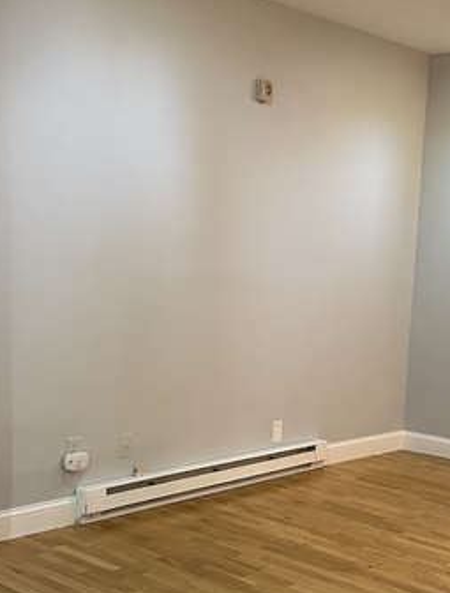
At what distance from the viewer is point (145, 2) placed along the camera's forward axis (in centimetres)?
472

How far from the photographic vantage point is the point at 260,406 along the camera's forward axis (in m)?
5.49

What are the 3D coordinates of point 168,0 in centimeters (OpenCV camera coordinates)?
(-26, -143, 482)

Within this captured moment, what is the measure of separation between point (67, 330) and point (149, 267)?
570 millimetres

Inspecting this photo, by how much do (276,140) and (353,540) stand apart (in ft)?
7.59

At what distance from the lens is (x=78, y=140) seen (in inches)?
177

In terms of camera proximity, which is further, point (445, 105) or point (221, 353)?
point (445, 105)

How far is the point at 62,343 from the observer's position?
14.7 feet

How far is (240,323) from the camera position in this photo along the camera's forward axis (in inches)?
210

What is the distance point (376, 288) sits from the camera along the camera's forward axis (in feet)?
20.3

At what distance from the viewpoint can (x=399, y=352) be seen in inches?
253

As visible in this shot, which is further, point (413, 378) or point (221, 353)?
point (413, 378)

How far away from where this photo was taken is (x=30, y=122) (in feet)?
14.2

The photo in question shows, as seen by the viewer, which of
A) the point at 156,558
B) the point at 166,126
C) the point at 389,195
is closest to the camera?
the point at 156,558

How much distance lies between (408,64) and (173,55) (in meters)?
2.00

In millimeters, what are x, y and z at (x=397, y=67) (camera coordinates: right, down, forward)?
(1118, -1460, 6143)

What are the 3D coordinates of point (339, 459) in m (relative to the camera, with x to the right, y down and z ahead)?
(0.74, 1.06, 6.03)

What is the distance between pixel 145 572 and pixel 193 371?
1370 mm

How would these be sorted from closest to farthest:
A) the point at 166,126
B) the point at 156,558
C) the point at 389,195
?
the point at 156,558, the point at 166,126, the point at 389,195

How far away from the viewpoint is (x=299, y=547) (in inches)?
170

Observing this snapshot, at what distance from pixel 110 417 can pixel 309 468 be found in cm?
162

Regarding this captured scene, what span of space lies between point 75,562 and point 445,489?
7.80 feet

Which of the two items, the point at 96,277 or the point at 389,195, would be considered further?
the point at 389,195
